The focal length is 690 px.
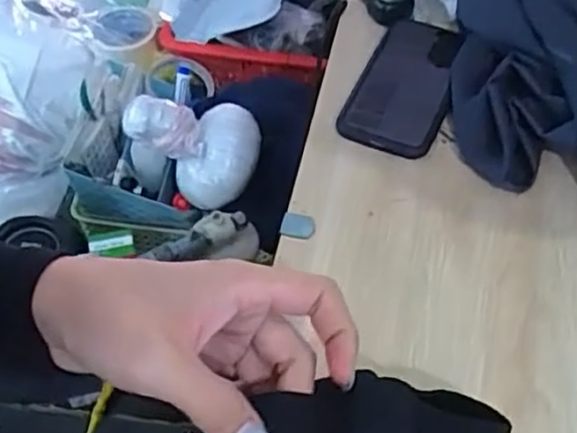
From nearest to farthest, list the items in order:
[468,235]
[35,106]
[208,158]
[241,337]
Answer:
[241,337]
[468,235]
[208,158]
[35,106]

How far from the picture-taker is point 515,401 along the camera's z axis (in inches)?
16.20

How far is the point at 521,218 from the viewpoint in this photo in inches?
19.66

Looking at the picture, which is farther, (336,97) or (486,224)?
(336,97)

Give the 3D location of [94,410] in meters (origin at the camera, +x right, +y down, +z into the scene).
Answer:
(-0.217, 0.217, 0.775)

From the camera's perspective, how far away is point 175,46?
97.1cm

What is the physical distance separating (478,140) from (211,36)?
0.509 metres

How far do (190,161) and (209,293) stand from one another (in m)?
0.472

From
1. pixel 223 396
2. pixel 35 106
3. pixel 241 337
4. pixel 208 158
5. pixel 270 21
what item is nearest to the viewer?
pixel 223 396

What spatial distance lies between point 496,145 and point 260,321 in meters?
0.278

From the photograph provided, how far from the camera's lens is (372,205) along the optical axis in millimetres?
515

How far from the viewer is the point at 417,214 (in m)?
0.503

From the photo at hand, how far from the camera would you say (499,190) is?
1.685 ft

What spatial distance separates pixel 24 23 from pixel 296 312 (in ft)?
4.009

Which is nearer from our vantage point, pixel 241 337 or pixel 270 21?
pixel 241 337

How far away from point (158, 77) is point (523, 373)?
68.7 centimetres

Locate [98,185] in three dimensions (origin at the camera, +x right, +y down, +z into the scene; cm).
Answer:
(-22.5, -3.6, 83.3)

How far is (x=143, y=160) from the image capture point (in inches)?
32.77

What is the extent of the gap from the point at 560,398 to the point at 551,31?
29.9 cm

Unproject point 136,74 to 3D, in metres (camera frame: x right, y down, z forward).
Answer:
(-0.201, -0.187, 0.935)

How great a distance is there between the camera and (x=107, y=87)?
90.6 centimetres

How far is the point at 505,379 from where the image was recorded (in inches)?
16.57
